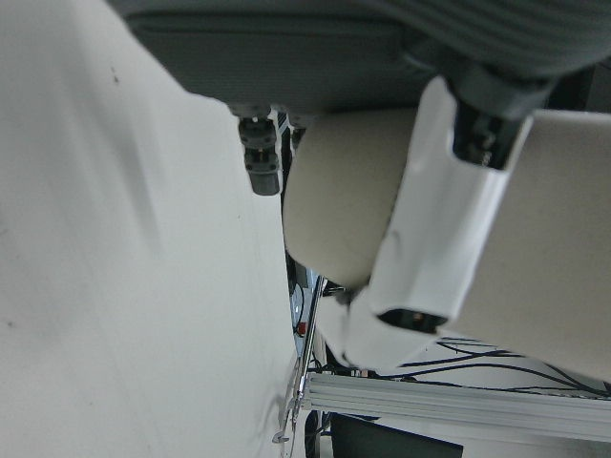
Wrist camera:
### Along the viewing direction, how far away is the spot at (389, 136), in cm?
9.4 cm

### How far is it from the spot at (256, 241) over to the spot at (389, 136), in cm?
44.4 cm

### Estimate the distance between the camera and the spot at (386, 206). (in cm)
9.3 cm

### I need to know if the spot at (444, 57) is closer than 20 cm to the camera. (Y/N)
Y

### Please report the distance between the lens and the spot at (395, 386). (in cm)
74.8 cm

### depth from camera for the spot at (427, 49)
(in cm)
7.1 cm

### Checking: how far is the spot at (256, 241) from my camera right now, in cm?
52.9 cm

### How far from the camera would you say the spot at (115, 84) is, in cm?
26.0 cm

